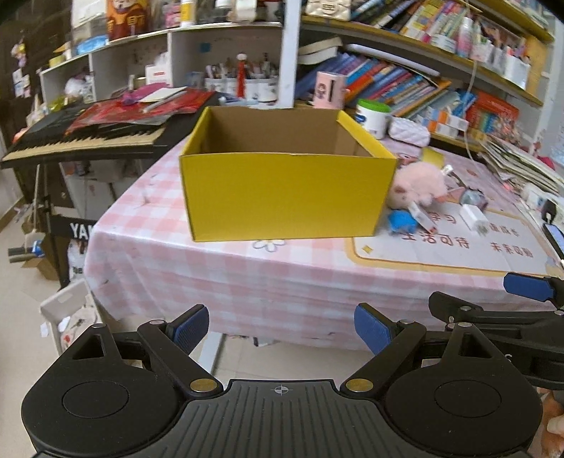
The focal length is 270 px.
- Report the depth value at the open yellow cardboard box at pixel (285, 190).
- 28 cm, roughly.
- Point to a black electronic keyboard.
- (86, 138)
